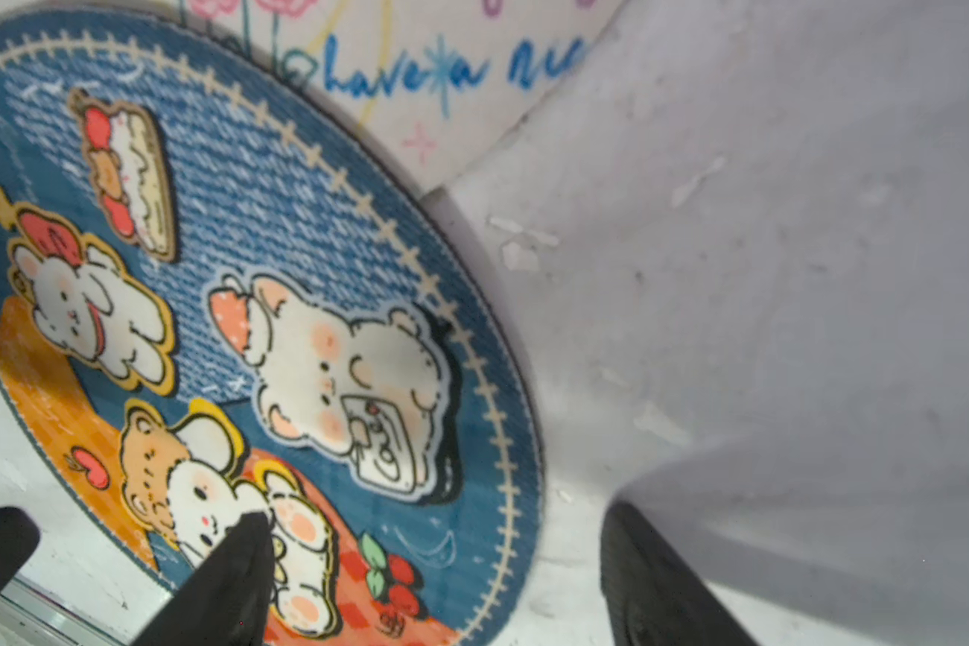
1. fingertips to the blue cartoon coaster seen at 246,346, forward component along the gripper's axis only? Answer in a sentence.
It's 29 mm.
2. What's the lateral misalignment of the blue cartoon coaster seen at 246,346 relative to the jaws? Answer in a sentence.
That's 43 mm left.
